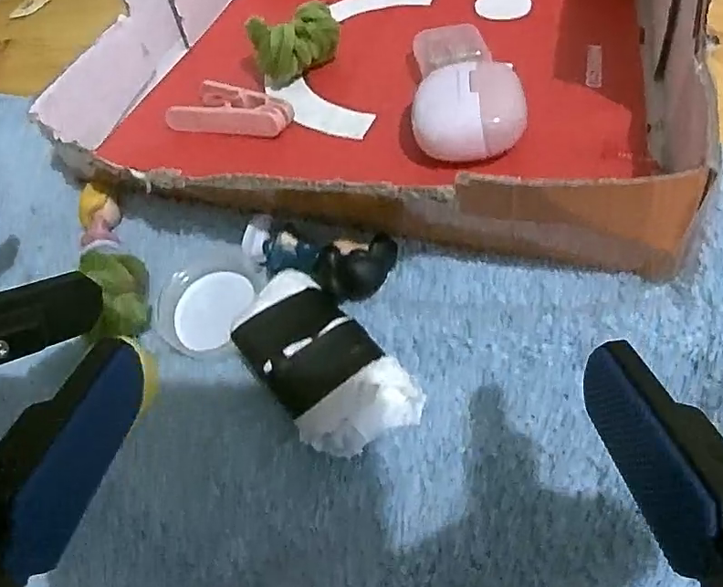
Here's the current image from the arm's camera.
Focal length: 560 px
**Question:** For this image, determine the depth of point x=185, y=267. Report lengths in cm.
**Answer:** around 21.6cm

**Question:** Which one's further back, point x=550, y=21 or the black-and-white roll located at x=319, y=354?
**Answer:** point x=550, y=21

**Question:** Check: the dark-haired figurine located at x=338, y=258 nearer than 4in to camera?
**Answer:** nope

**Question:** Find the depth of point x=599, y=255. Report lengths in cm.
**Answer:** around 17.4cm

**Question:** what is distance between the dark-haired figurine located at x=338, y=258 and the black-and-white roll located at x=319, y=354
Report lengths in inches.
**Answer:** around 1.4in

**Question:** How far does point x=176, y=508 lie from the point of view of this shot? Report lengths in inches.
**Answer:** around 6.6in

